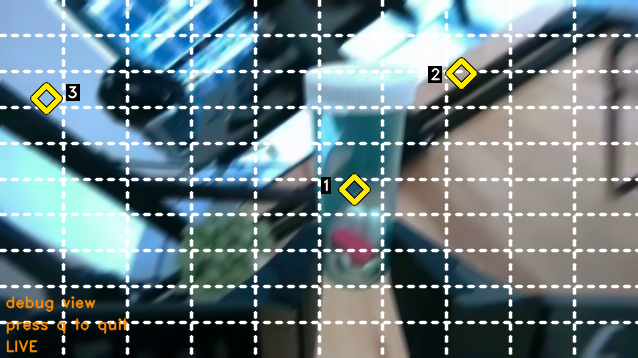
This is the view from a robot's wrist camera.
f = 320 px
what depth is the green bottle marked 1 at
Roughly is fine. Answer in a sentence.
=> Seen from the camera, the green bottle marked 1 lies at a depth of 9 cm.
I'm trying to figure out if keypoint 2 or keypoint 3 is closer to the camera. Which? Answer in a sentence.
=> In this photo, of keypoint 2 and keypoint 3, the one closer to the camera is keypoint 2.
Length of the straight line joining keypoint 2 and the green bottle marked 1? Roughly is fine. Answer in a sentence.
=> As the crow flies, keypoint 2 to the green bottle marked 1 is 60 cm.
